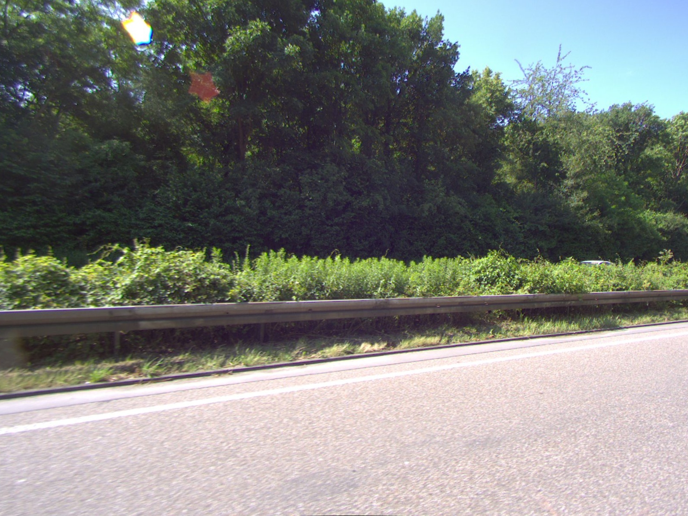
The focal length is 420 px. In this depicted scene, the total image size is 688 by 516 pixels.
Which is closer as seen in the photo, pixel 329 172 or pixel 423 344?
pixel 423 344

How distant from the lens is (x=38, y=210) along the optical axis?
64.2 feet

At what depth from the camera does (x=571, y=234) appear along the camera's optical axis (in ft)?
127

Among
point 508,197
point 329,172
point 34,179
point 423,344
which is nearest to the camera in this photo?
point 423,344

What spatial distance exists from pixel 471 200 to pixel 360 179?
11699 mm

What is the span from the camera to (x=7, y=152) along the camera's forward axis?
19626 mm

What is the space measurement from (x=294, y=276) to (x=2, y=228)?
17.1 m

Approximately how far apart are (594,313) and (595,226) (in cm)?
3191

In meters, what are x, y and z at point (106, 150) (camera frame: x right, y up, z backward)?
(-11.74, 5.09, -21.28)

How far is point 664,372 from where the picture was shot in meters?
5.75

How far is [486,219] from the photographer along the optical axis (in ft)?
106

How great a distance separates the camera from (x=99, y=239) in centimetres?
2051

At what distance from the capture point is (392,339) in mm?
7261

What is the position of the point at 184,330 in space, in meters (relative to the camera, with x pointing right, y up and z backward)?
(-2.43, -1.06, -6.53)

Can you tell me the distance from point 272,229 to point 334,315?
1759 centimetres

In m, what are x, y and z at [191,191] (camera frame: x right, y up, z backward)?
(-8.00, 3.36, -22.48)

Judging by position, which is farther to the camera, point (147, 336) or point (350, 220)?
point (350, 220)

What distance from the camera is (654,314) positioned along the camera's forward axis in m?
11.5

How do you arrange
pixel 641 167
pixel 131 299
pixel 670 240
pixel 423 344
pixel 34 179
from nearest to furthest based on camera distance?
pixel 131 299 < pixel 423 344 < pixel 34 179 < pixel 670 240 < pixel 641 167

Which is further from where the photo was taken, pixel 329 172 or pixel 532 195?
pixel 532 195

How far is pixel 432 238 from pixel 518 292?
2135cm

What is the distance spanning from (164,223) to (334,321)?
54.5 feet

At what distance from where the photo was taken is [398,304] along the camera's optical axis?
7674 millimetres
